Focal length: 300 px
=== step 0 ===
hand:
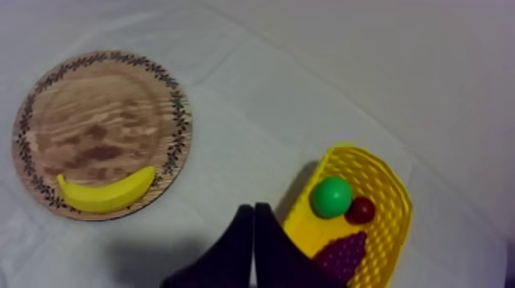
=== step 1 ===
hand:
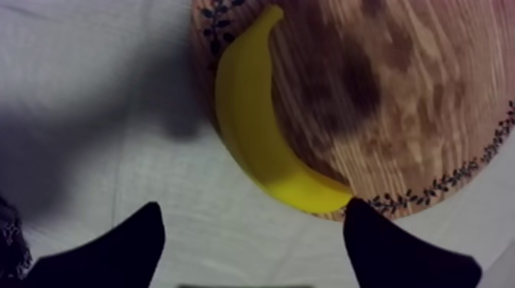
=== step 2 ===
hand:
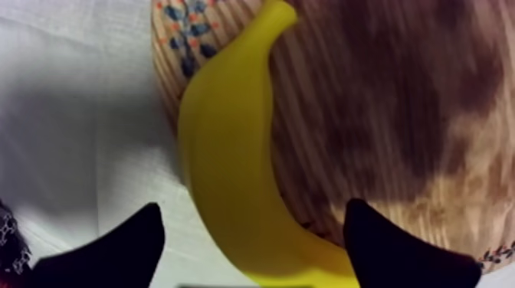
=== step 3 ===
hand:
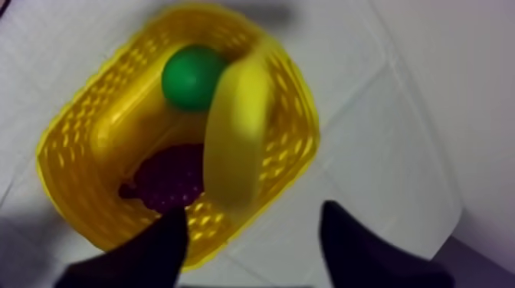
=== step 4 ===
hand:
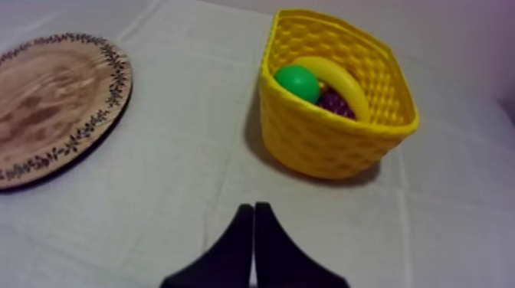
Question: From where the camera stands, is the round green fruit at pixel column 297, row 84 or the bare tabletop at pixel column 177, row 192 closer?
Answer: The bare tabletop

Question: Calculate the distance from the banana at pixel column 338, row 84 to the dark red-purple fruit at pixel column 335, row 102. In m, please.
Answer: 0.031 m

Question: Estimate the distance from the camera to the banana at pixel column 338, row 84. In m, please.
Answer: 0.376 m

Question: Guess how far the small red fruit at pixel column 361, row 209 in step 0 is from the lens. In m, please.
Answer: 0.453 m

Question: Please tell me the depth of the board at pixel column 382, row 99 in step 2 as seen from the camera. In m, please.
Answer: 0.116 m

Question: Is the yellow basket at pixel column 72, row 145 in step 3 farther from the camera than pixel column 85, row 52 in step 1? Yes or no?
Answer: Yes

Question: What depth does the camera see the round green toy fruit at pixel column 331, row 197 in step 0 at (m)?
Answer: 0.430 m

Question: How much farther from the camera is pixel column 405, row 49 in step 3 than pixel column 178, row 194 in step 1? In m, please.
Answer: 0.132 m

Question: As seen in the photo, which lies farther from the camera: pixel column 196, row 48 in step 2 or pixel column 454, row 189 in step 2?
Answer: Pixel column 454, row 189 in step 2

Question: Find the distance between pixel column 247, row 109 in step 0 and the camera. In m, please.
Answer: 0.510 m

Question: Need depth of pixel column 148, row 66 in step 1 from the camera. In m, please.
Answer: 0.177 m

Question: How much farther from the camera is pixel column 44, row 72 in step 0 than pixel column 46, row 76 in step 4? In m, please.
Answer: 0.075 m

